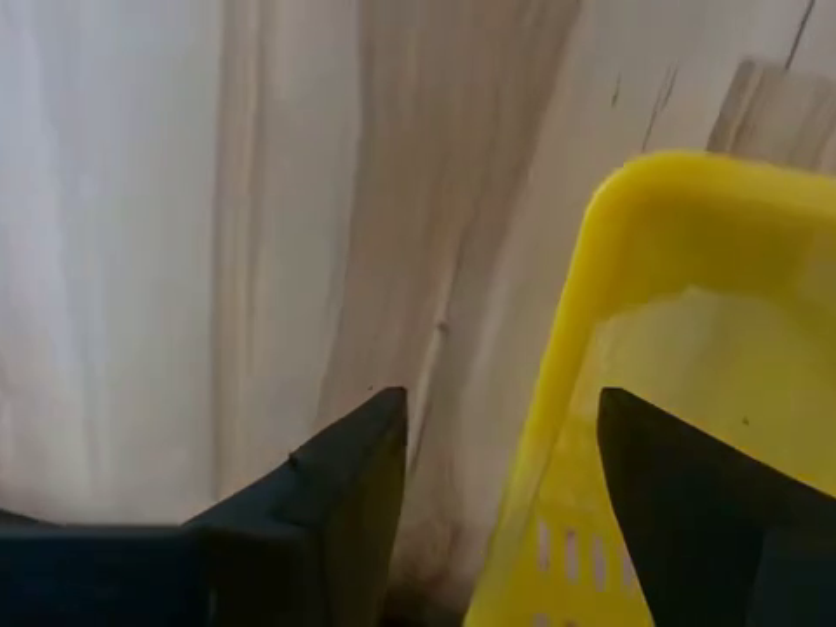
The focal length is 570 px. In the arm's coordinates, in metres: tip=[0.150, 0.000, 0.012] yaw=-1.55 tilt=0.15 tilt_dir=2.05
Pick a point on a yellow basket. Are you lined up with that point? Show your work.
Yellow basket: pixel (788, 298)
Going straight down, the gripper lands at: (519, 336)
Offset right in the image ~ 0.059 m
Offset up in the image ~ 0.015 m
Image right, in the arm's axes = (cos(yaw), sin(yaw)) = (cos(-1.55), sin(-1.55)) = (0.021, -1.000)
Image up, in the arm's axes = (-sin(yaw), cos(yaw)) = (1.000, 0.021)
Move = offset right * image right + offset up * image up = 0.059 * (0.021, -1.000) + 0.015 * (1.000, 0.021) = (0.016, -0.059) m
Target = tip + move = (0.150, 0.000) + (0.016, -0.059) = (0.166, -0.059) m
Distance to move = sqrt(0.016**2 + (-0.059)**2) = 0.061 m
Lined up (within 0.02 m)? 0.061 >= 0.02, so no
